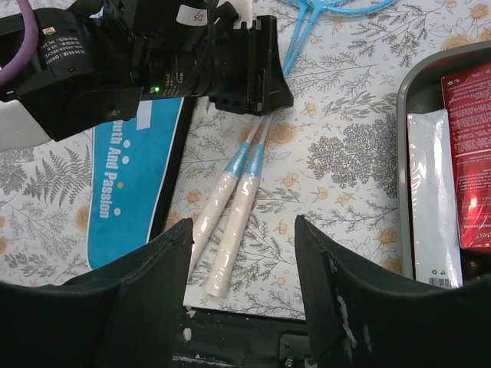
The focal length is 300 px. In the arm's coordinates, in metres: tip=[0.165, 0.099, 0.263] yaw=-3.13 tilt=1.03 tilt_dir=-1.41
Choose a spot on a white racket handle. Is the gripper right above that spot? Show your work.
White racket handle: pixel (220, 275)
Going straight down, the gripper lands at: (292, 228)
Error right in the image ≈ -0.091 m
Error up in the image ≈ -0.060 m
Image right, in the arm's axes = (cos(yaw), sin(yaw)) = (cos(-3.13), sin(-3.13)) = (-1.000, -0.012)
Image up, in the arm's axes = (-sin(yaw), cos(yaw)) = (0.012, -1.000)
Move = error right × image right + error up × image up = -0.091 × (-1.000, -0.012) + (-0.060) × (0.012, -1.000) = (0.090, 0.061) m
Target = tip + move = (0.165, 0.099) + (0.090, 0.061) = (0.255, 0.160) m
Distance to move = √(0.090² + 0.061²) = 0.109 m
Lined up (within 0.02 m)? 0.109 ≥ 0.02, so no
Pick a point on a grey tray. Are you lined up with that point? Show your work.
Grey tray: pixel (420, 91)
Going straight down, the gripper lands at: (292, 228)
Error right in the image ≈ 0.158 m
Error up in the image ≈ 0.162 m
Image right, in the arm's axes = (cos(yaw), sin(yaw)) = (cos(-3.13), sin(-3.13)) = (-1.000, -0.012)
Image up, in the arm's axes = (-sin(yaw), cos(yaw)) = (0.012, -1.000)
Move = error right × image right + error up × image up = 0.158 × (-1.000, -0.012) + 0.162 × (0.012, -1.000) = (-0.156, -0.164) m
Target = tip + move = (0.165, 0.099) + (-0.156, -0.164) = (0.009, -0.065) m
Distance to move = √((-0.156)² + (-0.164)²) = 0.226 m
Lined up (within 0.02 m)? 0.226 ≥ 0.02, so no
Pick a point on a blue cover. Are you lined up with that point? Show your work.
Blue cover: pixel (132, 149)
Going straight down, the gripper lands at: (292, 228)
Error right in the image ≈ -0.230 m
Error up in the image ≈ 0.115 m
Image right, in the arm's axes = (cos(yaw), sin(yaw)) = (cos(-3.13), sin(-3.13)) = (-1.000, -0.012)
Image up, in the arm's axes = (-sin(yaw), cos(yaw)) = (0.012, -1.000)
Move = error right × image right + error up × image up = -0.230 × (-1.000, -0.012) + 0.115 × (0.012, -1.000) = (0.231, -0.112) m
Target = tip + move = (0.165, 0.099) + (0.231, -0.112) = (0.396, -0.013) m
Distance to move = √(0.231² + (-0.112)²) = 0.257 m
Lined up (within 0.02 m)? 0.257 ≥ 0.02, so no
